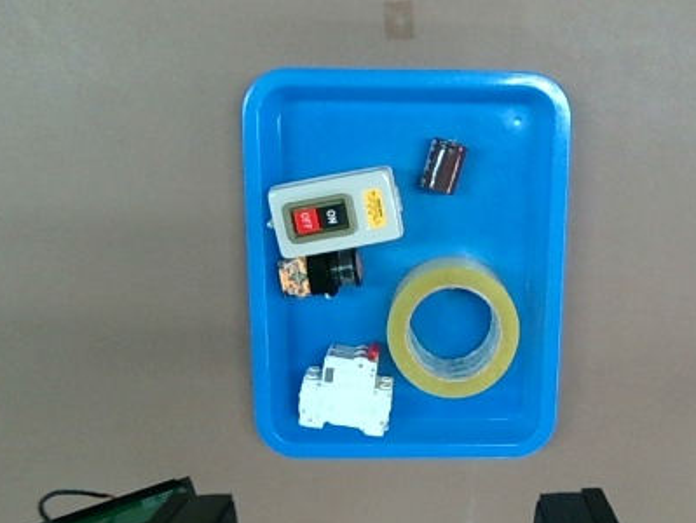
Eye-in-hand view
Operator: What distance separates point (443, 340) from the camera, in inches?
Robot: 23.8 inches
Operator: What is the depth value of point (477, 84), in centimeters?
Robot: 53.5 centimeters
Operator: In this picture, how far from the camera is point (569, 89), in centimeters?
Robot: 55.1 centimeters
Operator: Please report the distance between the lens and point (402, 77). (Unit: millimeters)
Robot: 538 millimeters
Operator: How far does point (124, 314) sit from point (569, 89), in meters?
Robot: 0.434 meters
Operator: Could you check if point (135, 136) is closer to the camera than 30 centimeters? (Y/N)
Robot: N
